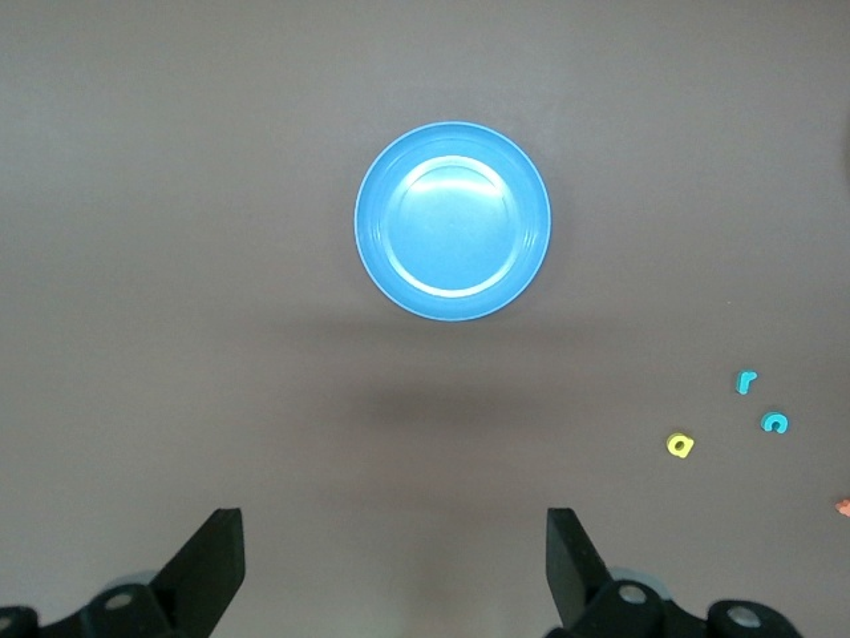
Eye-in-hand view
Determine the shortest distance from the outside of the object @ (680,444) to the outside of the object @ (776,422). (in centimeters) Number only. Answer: 7.3
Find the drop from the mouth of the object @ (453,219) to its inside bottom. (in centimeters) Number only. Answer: 1.7
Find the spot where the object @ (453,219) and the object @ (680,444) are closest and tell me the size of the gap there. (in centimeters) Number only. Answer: 24.0
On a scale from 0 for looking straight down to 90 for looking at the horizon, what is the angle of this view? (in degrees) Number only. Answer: 12
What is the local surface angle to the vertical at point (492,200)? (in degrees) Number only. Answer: 88
